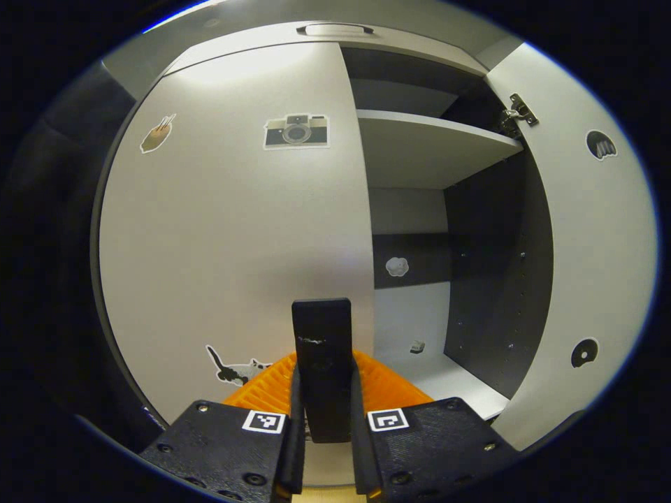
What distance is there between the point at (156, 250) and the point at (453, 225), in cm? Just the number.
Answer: 50.1
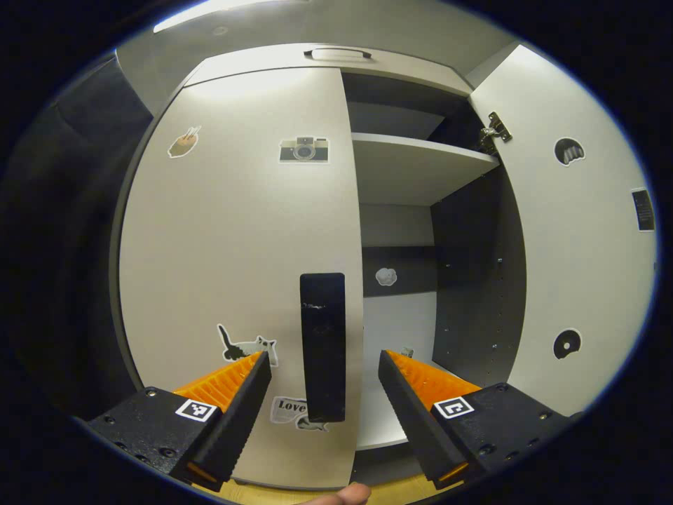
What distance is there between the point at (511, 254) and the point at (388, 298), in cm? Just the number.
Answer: 29.8
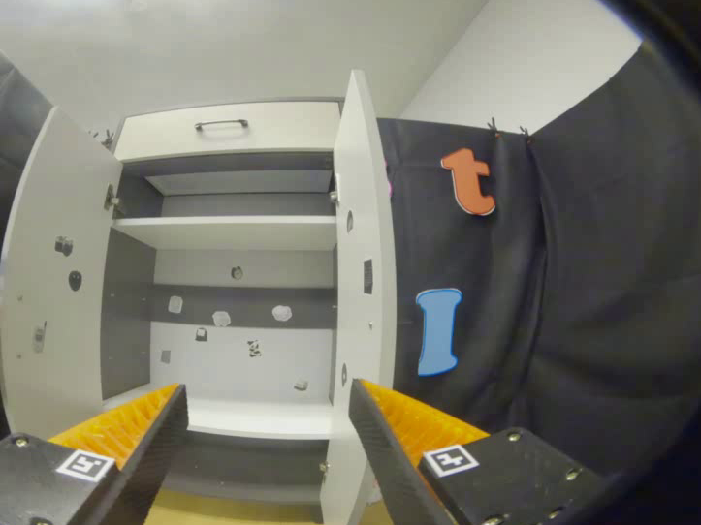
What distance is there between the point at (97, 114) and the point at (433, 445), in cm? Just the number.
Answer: 293.5
